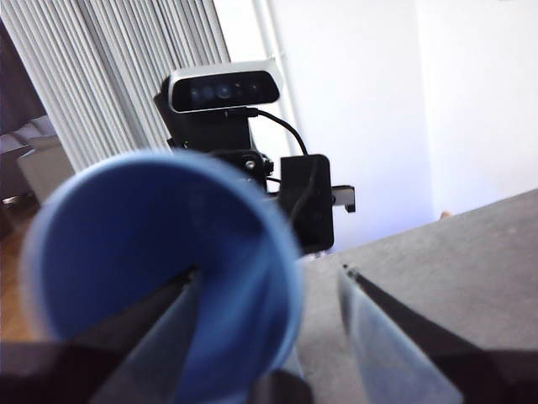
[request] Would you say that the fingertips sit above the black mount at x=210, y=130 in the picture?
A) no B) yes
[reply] A)
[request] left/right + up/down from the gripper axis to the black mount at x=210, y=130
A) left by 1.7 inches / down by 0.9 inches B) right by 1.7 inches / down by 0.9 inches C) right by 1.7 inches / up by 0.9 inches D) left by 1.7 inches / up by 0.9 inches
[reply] D)
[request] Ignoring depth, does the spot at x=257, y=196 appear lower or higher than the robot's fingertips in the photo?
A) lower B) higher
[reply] B)
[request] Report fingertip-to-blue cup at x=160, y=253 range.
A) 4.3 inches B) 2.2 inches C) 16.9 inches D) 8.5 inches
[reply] B)
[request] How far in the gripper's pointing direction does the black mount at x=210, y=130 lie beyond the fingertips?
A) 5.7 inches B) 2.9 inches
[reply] A)
